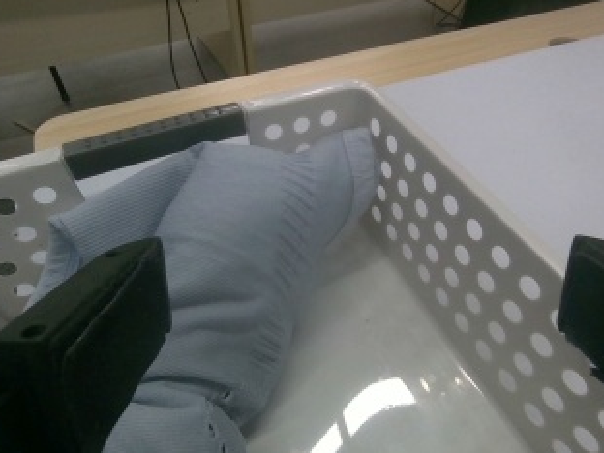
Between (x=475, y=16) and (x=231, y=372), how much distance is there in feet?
5.047

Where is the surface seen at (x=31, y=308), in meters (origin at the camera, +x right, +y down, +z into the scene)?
(-0.042, 0.013, 0.067)

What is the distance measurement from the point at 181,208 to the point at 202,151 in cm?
3.1

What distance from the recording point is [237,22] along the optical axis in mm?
1371

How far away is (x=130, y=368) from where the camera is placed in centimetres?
7.8

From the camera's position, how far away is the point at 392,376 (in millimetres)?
192

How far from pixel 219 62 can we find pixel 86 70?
510mm

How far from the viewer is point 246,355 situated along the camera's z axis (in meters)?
0.159

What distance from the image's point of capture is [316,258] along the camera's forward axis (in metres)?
0.182

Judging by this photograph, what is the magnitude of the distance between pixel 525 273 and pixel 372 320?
0.281ft

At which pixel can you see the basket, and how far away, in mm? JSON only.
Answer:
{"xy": [490, 285], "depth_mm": 162}

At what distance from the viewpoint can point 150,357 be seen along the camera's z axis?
8.6 cm

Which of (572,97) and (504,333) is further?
(572,97)

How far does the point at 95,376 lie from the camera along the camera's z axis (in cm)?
6.7

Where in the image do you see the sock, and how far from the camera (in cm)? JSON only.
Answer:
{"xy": [229, 246], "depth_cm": 15.3}

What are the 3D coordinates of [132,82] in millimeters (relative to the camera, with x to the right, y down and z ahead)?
(-620, -529, 1563)

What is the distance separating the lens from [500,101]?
349mm

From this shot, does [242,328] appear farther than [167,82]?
No

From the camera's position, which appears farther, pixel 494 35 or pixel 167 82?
pixel 167 82
